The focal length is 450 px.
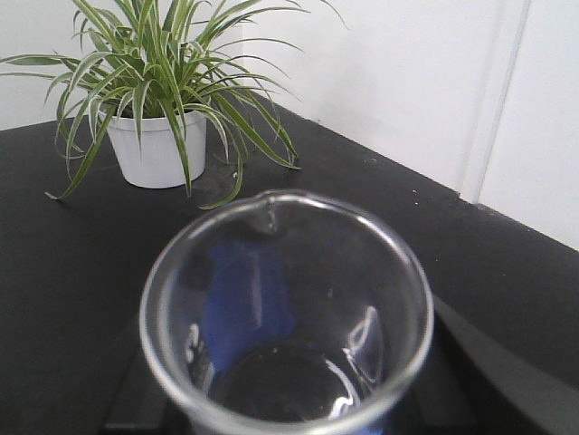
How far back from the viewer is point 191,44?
27.61 inches

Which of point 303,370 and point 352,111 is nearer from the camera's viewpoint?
point 303,370

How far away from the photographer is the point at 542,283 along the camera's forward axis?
1.920ft

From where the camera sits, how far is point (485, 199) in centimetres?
71.9

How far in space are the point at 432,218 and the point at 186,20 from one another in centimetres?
51.2

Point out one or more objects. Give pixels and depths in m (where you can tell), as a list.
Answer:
- empty beaker [285,308]
- white pot [156,149]: 0.719 m

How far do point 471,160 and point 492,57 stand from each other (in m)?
0.156

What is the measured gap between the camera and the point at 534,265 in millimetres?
616

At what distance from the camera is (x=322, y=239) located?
0.118 m

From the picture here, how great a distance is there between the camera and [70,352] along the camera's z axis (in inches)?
18.80

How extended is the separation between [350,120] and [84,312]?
626mm

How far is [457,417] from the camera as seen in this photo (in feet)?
0.273

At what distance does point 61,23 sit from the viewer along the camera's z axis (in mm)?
940

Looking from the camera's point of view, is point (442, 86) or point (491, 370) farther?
point (442, 86)

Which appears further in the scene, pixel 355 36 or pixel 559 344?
pixel 355 36

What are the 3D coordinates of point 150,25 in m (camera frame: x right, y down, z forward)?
(-0.206, -0.264, 0.674)

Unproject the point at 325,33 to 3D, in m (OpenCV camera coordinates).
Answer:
(0.075, -0.348, 0.930)

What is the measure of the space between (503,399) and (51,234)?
0.702m
